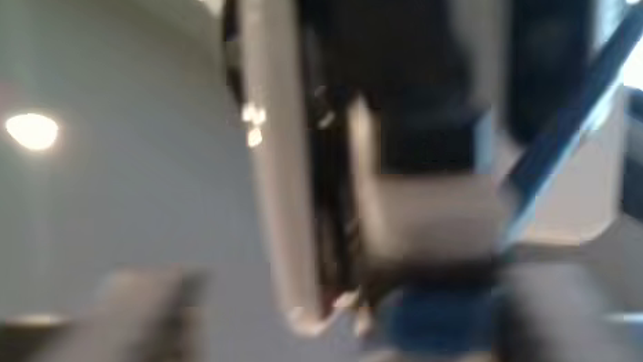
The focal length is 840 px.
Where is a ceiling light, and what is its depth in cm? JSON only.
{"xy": [32, 127], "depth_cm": 195.9}
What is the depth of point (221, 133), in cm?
208.6
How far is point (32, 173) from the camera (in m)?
1.930
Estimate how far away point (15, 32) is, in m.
1.957
